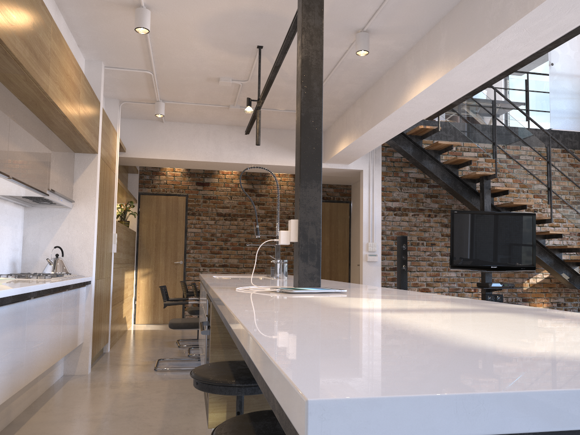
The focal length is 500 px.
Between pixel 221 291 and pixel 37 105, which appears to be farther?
pixel 37 105

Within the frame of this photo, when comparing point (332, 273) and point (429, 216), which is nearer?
point (429, 216)

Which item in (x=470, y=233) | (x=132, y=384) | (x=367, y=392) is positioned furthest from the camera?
(x=470, y=233)

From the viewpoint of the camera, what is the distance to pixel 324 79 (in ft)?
16.6

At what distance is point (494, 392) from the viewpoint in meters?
0.42

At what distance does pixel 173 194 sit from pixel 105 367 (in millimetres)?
4011

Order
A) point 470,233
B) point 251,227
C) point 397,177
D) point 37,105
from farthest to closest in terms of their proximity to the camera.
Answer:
point 251,227 > point 397,177 > point 470,233 > point 37,105

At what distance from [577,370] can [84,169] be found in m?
4.66

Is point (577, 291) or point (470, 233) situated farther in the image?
point (577, 291)

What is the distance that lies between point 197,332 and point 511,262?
4151 millimetres

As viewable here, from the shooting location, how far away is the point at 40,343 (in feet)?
10.4

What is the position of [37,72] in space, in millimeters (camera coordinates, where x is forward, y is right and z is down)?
(2766, -1393, -843)

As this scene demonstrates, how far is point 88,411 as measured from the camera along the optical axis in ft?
11.1

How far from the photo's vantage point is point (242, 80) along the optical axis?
5113mm

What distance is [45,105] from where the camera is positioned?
319 centimetres

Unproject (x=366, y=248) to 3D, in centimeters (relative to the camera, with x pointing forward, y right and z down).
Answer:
(708, 107, 33)

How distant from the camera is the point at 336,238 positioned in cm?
882

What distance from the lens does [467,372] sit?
0.50 meters

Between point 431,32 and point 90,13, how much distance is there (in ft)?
8.59

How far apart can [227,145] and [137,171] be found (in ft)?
6.51

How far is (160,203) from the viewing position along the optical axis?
8267 millimetres

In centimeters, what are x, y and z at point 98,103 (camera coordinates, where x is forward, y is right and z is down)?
(458, -174, -111)

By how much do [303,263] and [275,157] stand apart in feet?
16.1
